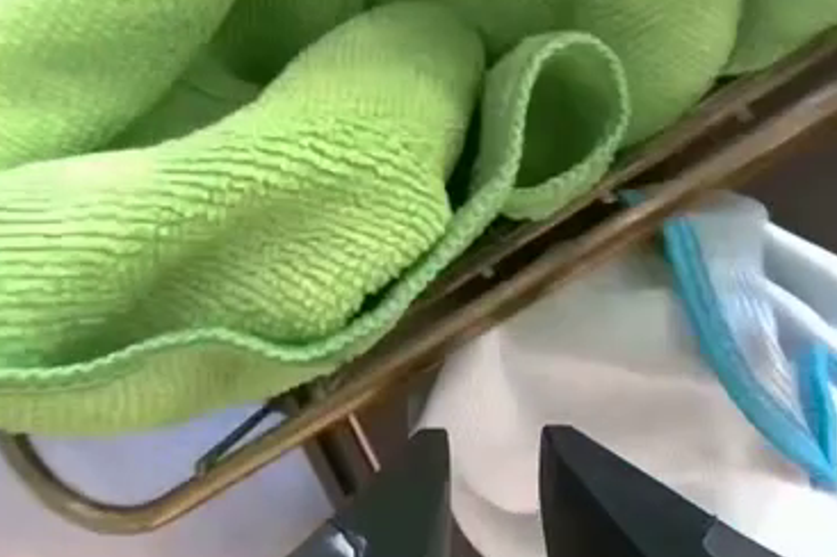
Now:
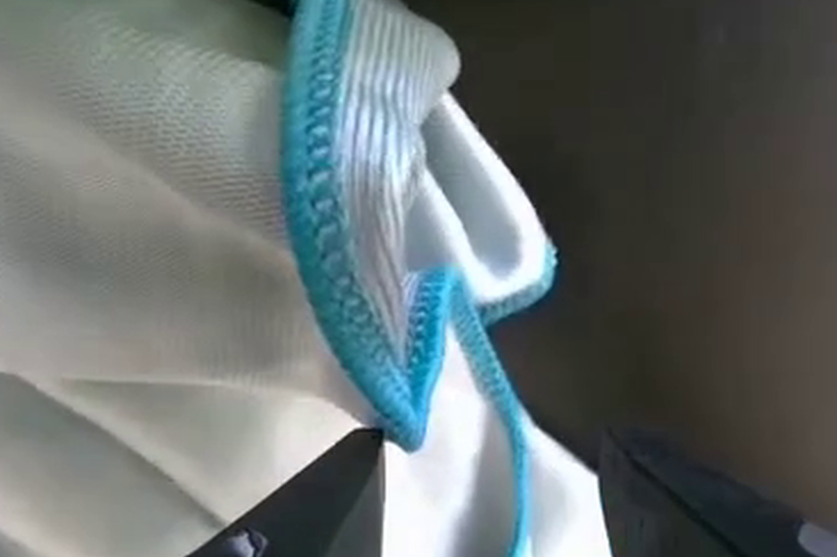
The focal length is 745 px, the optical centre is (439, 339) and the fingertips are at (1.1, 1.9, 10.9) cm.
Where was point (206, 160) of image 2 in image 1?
[649, 352]
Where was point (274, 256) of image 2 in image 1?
[698, 390]
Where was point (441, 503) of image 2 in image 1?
out of view
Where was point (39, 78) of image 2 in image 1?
[547, 344]
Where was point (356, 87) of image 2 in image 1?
[724, 284]
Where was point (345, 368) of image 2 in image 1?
[773, 444]
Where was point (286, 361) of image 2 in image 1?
[722, 453]
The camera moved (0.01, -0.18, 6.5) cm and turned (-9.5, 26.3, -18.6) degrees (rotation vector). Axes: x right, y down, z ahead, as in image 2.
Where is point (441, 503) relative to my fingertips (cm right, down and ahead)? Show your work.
Same point in image 1: out of view, so can't triangulate
Depth ≈ 15.8 cm
Right of the camera = (x − centre x) × depth ÷ focal length = (441 − 439) × 15.8 ÷ 745 = 0.0 cm
Down from the camera = (y − centre y) × depth ÷ focal length = (503 − 339) × 15.8 ÷ 745 = 3.5 cm
Offset = (right, down, depth) − fingertips = (0.0, 3.5, 15.8) − (1.1, 1.9, 10.9) = (-1.1, 1.6, 4.9) cm
Would closing now pinch that exact spot? no
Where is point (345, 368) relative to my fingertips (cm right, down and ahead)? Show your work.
Same point in image 1: (773, 444)
Lens distortion: too large to triangulate
Depth ≈ 10.6 cm
Right of the camera = (x − centre x) × depth ÷ focal length = (345 − 439) × 10.6 ÷ 745 = -1.3 cm
Down from the camera = (y − centre y) × depth ÷ focal length = (368 − 339) × 10.6 ÷ 745 = 0.4 cm
Offset = (right, down, depth) − fingertips = (-1.3, 0.4, 10.6) − (1.1, 1.9, 10.9) = (-2.4, -1.5, -0.3) cm
Would closing now pinch that exact spot? maybe
